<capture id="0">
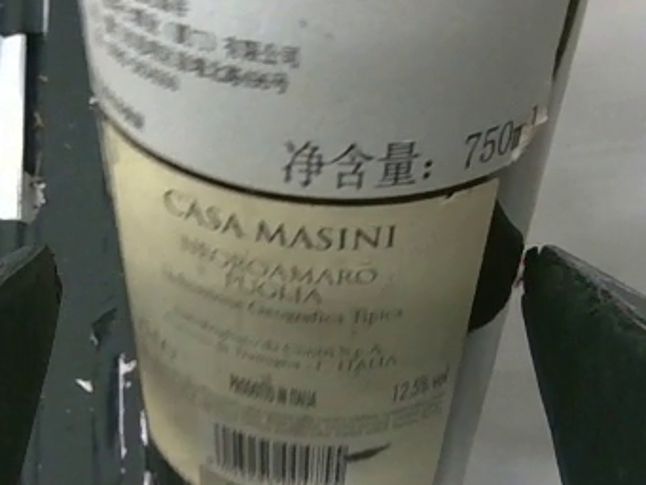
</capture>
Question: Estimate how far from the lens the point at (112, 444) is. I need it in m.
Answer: 0.26 meters

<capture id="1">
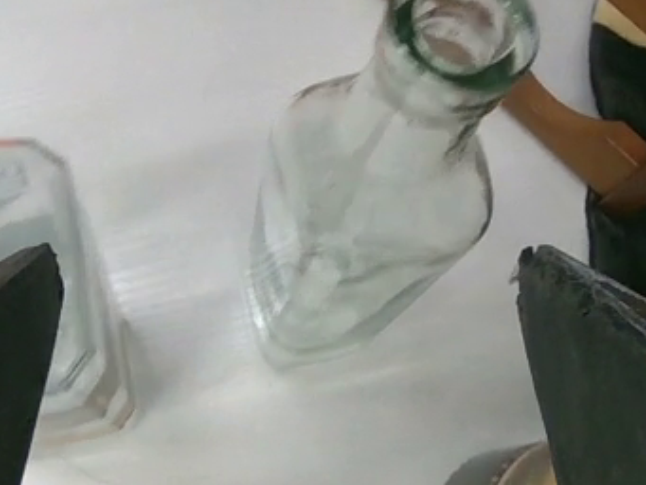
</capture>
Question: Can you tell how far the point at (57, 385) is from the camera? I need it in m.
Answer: 0.20 meters

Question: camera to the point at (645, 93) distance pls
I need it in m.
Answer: 0.44 meters

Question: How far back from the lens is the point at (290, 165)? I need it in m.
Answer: 0.22 meters

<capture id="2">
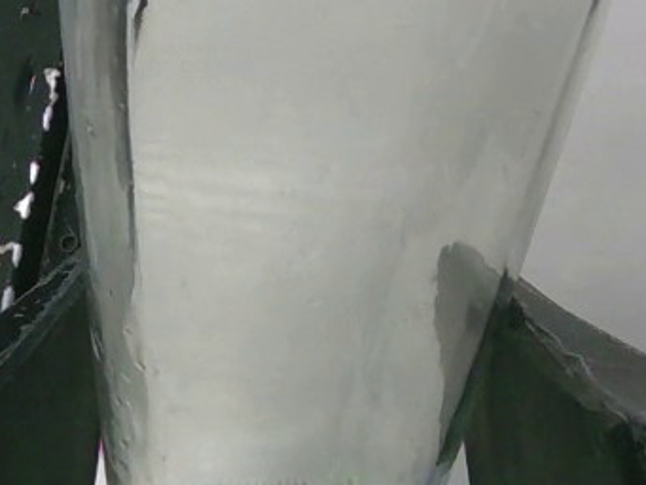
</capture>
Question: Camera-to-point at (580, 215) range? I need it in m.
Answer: 0.27 meters

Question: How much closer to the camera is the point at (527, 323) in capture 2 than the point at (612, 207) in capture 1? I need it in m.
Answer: 0.31 meters

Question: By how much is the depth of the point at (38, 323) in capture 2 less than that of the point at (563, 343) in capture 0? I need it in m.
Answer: 0.03 meters

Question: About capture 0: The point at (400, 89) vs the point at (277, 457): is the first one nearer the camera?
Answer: yes

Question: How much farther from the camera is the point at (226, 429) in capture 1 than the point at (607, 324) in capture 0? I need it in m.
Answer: 0.26 meters

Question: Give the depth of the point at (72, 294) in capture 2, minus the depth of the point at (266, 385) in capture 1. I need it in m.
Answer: -0.27 meters

